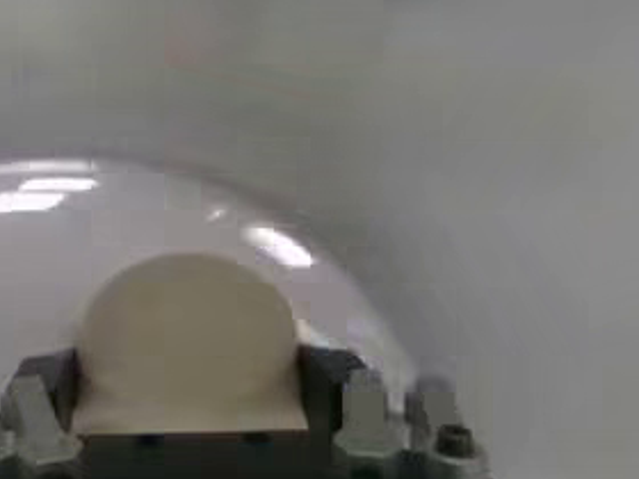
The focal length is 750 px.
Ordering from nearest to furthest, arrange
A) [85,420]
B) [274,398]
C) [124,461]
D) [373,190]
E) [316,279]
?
[124,461] → [85,420] → [274,398] → [316,279] → [373,190]

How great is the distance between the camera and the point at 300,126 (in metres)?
0.33

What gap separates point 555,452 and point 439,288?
8.8 cm

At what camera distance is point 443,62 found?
352 mm

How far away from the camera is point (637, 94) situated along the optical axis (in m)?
0.38

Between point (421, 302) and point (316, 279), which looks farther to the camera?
point (421, 302)

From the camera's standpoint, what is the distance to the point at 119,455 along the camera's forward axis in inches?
6.14

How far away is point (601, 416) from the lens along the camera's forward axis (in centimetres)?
36.4

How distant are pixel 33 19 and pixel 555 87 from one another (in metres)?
0.24

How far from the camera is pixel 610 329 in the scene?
1.206ft

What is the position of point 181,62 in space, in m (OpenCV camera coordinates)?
(-0.060, -0.077, 0.319)

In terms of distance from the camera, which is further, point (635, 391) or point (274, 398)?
point (635, 391)

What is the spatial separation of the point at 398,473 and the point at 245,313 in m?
0.08

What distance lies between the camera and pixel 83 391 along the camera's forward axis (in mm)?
206

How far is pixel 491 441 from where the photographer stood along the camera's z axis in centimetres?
35.0

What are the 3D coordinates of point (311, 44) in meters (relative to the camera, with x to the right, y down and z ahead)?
(-0.004, -0.086, 0.336)

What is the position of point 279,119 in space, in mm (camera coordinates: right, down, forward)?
(-18, -52, 330)

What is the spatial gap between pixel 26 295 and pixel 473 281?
0.19 m

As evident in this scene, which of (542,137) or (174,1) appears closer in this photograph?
(174,1)

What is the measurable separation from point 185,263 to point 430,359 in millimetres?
152

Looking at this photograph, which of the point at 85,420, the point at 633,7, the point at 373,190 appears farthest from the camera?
the point at 633,7

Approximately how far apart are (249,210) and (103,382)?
0.11 metres

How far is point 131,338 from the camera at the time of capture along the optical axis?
218mm
